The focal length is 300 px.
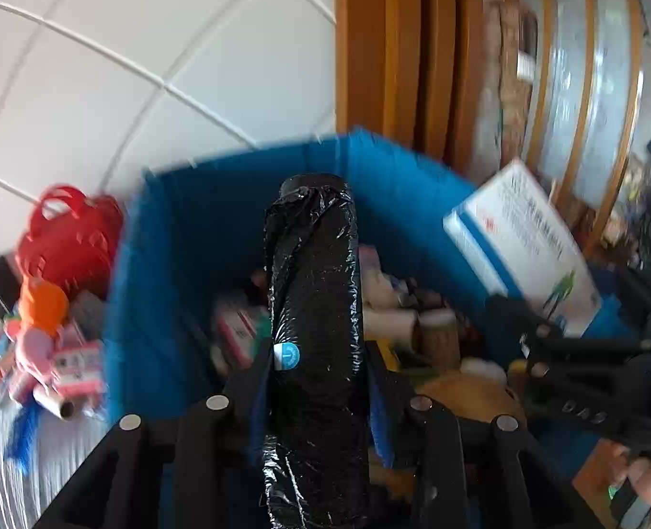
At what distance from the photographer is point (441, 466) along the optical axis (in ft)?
0.17

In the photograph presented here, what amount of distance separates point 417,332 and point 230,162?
0.39m

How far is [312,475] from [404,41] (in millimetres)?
826

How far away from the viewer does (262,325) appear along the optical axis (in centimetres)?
34.3

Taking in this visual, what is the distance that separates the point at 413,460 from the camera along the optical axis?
2.51 inches

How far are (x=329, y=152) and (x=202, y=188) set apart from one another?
0.794 feet

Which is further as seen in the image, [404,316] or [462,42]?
[462,42]

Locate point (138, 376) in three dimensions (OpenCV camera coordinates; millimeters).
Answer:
(-115, 69, 146)

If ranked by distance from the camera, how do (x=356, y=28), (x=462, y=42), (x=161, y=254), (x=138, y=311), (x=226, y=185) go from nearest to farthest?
(x=138, y=311), (x=161, y=254), (x=226, y=185), (x=356, y=28), (x=462, y=42)

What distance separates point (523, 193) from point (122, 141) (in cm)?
77.8

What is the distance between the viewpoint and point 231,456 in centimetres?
6.4

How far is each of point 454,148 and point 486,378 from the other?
843 millimetres

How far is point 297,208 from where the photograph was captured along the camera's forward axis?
0.12 meters

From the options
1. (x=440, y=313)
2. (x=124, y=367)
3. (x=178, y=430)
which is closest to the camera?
(x=178, y=430)

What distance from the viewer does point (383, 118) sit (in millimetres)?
727

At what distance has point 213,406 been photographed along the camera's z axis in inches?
2.91

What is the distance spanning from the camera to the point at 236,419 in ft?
0.24

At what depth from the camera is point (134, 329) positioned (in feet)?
0.55

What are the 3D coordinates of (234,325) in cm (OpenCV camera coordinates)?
(-11.0, 7.4, 34.3)

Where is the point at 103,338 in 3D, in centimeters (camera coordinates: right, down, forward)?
(-43.4, 14.3, 44.3)

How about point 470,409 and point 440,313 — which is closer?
point 470,409

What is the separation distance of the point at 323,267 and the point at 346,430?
62 millimetres

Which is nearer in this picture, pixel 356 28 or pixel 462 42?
pixel 356 28
